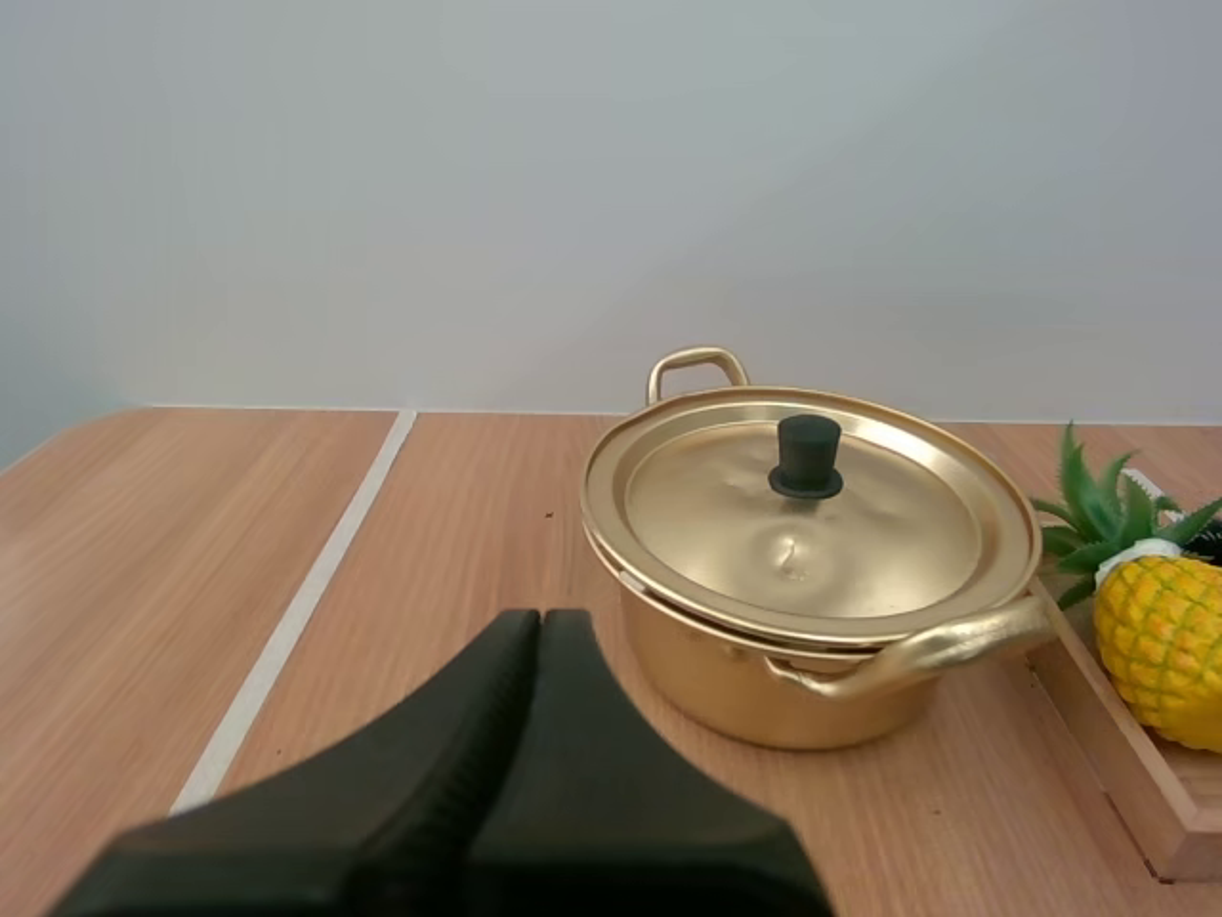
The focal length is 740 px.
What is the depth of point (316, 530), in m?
0.385
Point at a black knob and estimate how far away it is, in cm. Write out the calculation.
Position in the image: (806, 457)
Edge pixels: (806, 415), (806, 497)
Apparent size = 497 - 415 = 82 px
Physical size ~ 3.1 cm
Depth = focal length * physical size / apparent size = 740 * 3.1 / 82 = 28.0 cm
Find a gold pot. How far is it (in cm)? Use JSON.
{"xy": [812, 575], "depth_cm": 24.7}
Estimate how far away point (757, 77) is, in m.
0.392
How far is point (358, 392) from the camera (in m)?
0.498
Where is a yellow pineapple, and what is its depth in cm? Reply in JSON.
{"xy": [1165, 640], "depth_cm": 24.4}
